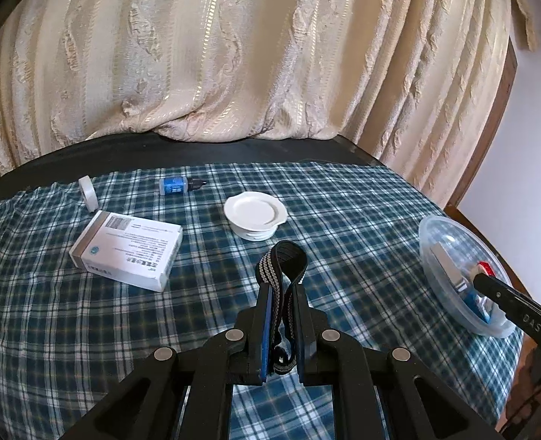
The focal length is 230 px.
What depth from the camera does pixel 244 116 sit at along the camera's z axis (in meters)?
0.396

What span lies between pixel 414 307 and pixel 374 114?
1.862ft

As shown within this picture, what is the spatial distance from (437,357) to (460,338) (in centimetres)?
5.5

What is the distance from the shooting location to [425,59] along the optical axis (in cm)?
46.0

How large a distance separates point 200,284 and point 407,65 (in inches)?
27.29

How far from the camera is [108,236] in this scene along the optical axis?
173mm

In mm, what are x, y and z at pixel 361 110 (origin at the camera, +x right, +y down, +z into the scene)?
(250, -309, 560)

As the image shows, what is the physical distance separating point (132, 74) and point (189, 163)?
0.673 ft

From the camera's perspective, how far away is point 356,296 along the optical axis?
201mm

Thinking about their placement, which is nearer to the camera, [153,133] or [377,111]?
[153,133]

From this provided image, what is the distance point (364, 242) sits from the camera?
266 mm

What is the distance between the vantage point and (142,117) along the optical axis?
342 mm

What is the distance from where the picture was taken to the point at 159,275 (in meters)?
0.160

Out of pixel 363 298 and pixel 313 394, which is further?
pixel 363 298

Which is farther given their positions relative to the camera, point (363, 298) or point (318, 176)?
point (318, 176)

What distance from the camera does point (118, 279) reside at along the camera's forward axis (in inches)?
6.33

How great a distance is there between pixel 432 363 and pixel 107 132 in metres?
0.586

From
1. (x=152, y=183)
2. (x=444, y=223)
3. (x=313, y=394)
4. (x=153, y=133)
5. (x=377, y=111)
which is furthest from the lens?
(x=377, y=111)

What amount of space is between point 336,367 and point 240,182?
0.928ft

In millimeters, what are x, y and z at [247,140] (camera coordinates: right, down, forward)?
(-46, -157, 439)

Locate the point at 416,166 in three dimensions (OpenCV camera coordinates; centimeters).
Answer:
(67.7, -25.9, 90.5)

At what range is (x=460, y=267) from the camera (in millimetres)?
268

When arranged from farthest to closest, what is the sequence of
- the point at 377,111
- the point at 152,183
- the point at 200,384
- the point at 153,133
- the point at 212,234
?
the point at 377,111 > the point at 153,133 > the point at 152,183 > the point at 212,234 > the point at 200,384
